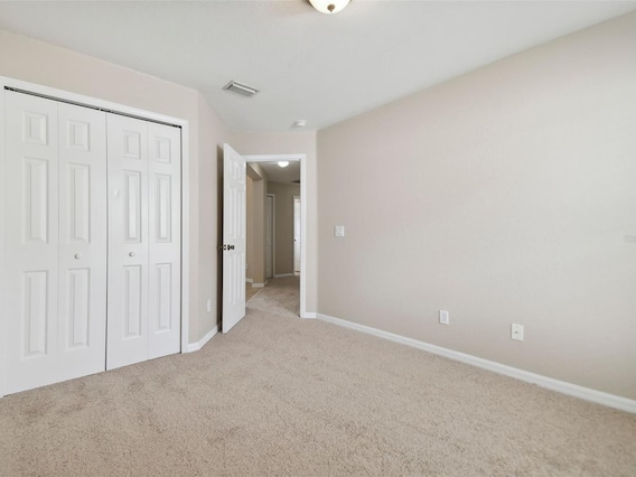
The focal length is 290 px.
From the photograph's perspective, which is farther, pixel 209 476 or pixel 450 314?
pixel 450 314

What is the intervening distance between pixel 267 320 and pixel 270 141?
2270mm

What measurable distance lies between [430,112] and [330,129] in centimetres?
122

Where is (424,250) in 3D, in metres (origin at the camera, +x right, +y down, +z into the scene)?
(0.99, 0.11, 2.73)

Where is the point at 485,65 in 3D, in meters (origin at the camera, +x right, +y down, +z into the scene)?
(1.32, -1.37, 2.34)

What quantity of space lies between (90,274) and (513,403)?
9.90 ft

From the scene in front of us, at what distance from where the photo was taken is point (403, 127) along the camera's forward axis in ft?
9.45

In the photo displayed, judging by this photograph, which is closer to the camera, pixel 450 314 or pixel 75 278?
pixel 75 278

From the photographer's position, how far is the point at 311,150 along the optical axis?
3681 mm

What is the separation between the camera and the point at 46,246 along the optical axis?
1.91m

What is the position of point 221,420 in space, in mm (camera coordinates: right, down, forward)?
(-546, 1020, 1598)

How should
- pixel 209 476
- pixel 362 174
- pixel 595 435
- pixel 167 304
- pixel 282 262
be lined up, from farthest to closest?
pixel 282 262, pixel 362 174, pixel 167 304, pixel 595 435, pixel 209 476

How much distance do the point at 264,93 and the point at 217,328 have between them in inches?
96.6

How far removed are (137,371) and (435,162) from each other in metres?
3.01

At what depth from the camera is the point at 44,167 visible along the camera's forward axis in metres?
1.90

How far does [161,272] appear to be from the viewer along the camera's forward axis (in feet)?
8.00

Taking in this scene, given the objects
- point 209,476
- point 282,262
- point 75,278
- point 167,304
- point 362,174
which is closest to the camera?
point 209,476

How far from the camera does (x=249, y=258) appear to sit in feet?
20.8

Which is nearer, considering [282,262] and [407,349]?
[407,349]

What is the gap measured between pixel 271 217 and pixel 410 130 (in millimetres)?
5058

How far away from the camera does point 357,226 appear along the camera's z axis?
10.8ft

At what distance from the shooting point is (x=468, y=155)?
8.05ft

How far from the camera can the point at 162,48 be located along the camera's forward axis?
6.50 feet
